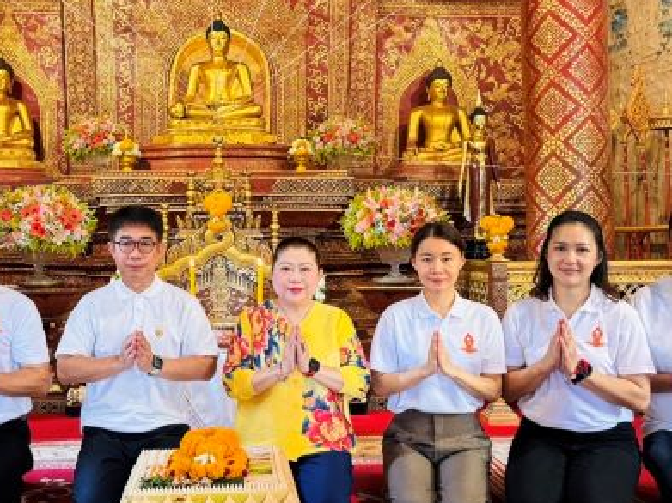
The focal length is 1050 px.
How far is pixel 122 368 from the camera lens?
12.1ft

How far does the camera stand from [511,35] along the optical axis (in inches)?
455

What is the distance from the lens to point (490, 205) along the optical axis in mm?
7985

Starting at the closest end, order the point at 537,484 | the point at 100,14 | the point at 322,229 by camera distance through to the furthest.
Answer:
the point at 537,484 < the point at 322,229 < the point at 100,14

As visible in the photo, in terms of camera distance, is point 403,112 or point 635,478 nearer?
point 635,478

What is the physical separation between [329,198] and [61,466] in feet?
13.8

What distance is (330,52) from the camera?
11212mm

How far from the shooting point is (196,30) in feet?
36.5

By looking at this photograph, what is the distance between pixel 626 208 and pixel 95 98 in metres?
5.45

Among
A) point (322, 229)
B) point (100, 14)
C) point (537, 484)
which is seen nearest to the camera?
point (537, 484)

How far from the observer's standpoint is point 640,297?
159 inches

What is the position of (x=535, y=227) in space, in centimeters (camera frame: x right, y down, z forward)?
(132, -16, 710)

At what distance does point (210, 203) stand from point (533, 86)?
2.76m

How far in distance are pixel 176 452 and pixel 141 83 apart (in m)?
8.47

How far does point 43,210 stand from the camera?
21.3 feet

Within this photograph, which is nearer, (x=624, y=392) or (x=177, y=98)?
(x=624, y=392)

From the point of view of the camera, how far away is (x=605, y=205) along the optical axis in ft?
23.4

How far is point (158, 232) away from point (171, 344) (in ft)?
1.36

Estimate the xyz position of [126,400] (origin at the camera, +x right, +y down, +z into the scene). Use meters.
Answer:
(-0.77, 0.55, 3.79)

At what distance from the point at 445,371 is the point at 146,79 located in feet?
26.5

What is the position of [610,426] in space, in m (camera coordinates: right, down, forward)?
(0.97, 0.62, 3.79)

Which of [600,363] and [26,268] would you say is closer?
[600,363]

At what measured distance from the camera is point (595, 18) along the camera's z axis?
7.04 metres
